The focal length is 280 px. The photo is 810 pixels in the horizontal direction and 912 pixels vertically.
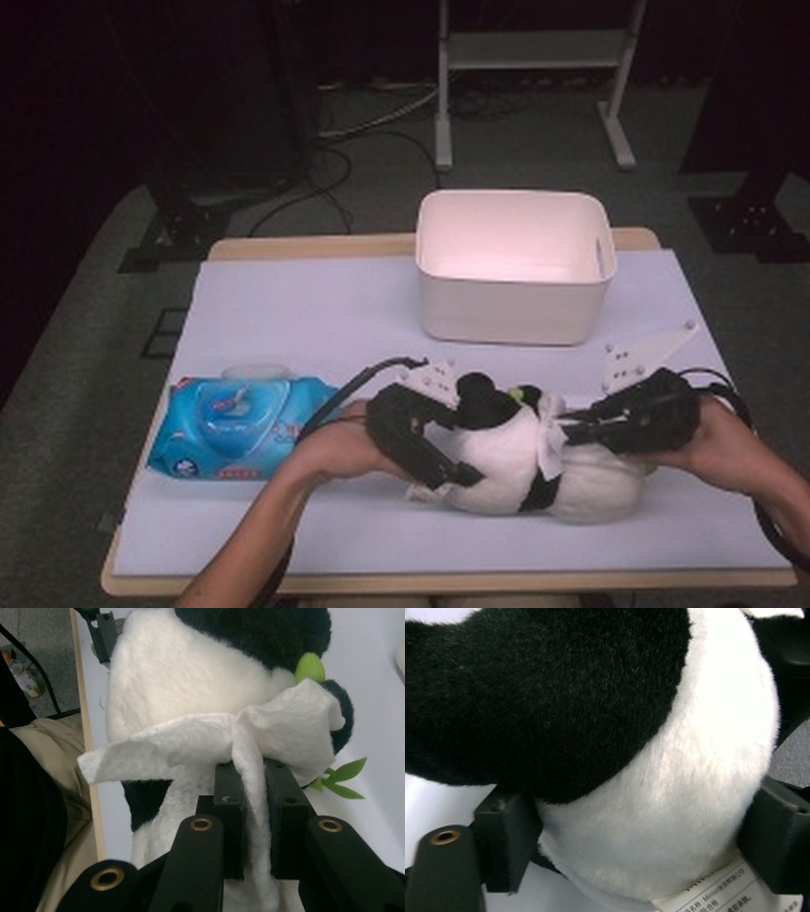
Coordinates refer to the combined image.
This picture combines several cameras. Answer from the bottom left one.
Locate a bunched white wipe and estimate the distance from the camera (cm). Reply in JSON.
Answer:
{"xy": [219, 741], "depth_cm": 9.5}

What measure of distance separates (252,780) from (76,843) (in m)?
0.34

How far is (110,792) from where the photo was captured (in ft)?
0.81

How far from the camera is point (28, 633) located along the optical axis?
1.43m

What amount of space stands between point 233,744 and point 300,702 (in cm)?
2.6

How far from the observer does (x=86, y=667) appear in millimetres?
320

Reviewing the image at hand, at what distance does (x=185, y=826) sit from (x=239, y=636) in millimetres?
84

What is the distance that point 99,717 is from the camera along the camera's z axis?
0.937 ft

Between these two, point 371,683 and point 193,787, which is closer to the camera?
point 193,787

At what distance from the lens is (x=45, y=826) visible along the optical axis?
332 mm

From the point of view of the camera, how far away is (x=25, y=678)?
1146mm

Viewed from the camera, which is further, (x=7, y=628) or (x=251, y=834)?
(x=7, y=628)

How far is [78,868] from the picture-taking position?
1.117 feet

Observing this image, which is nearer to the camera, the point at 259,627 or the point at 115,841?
the point at 259,627

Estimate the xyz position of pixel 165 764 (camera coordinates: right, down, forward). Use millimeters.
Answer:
(-13, 2, 99)

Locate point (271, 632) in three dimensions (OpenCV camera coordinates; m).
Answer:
(0.029, -0.054, 0.114)

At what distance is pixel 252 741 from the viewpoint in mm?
96

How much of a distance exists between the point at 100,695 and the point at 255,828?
0.26 m
